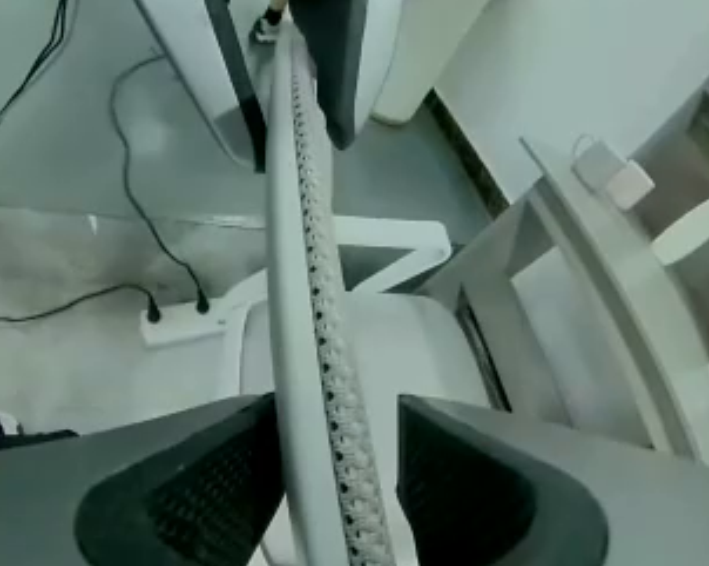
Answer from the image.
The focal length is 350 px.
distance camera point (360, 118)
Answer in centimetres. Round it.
Around 14 centimetres.
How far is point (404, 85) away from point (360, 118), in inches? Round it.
Just about 50 inches.
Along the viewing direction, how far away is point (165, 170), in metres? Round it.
Around 0.74 metres.
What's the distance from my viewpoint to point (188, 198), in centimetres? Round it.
74 centimetres or so.
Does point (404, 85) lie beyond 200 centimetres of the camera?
no
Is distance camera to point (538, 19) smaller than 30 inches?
no
